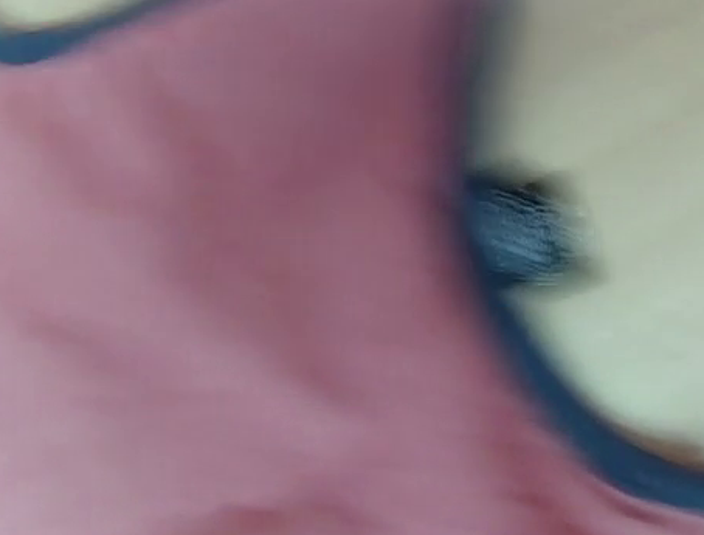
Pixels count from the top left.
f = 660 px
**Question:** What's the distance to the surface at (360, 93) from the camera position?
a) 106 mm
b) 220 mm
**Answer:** b

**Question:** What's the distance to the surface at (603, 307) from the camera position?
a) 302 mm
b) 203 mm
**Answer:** b

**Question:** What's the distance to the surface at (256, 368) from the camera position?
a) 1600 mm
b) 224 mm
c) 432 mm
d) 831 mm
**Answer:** b

